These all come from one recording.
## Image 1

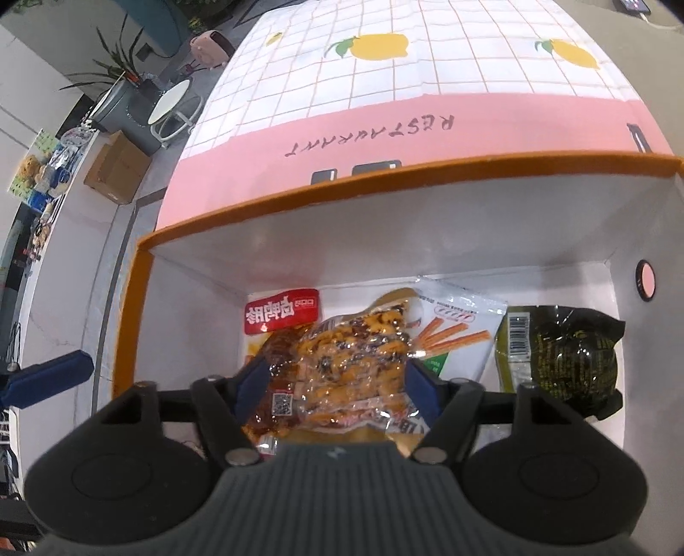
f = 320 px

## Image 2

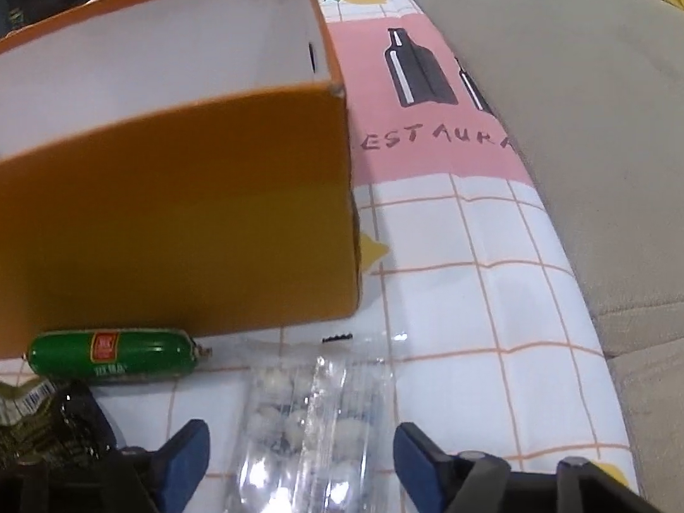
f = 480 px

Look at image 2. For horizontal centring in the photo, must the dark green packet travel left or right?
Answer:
right
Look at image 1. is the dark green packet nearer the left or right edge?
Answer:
right
